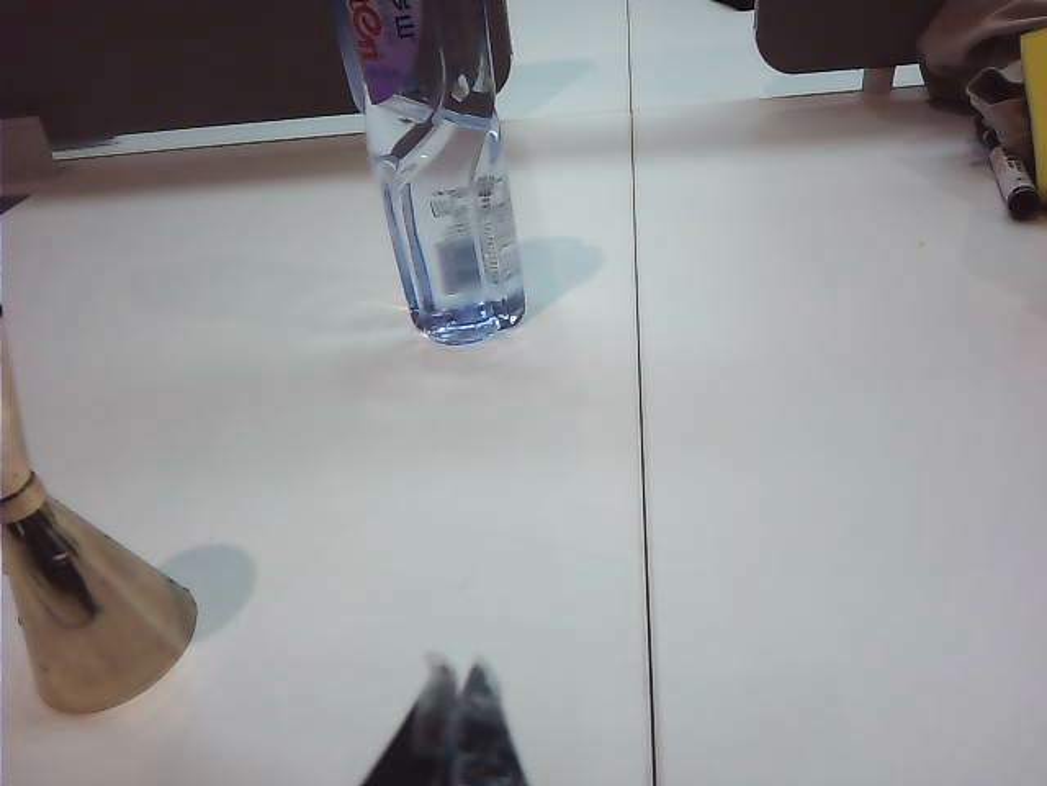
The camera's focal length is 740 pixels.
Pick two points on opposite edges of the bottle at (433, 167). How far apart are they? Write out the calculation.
Physical size ~ 5.9 cm
Endpoints: (375, 175), (503, 159)
Apparent size = sqrt((503 - 375)**2 + (175 - 159)**2) = 129 px
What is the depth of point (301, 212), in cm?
54.7
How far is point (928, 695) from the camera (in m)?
0.209
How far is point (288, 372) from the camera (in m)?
0.378
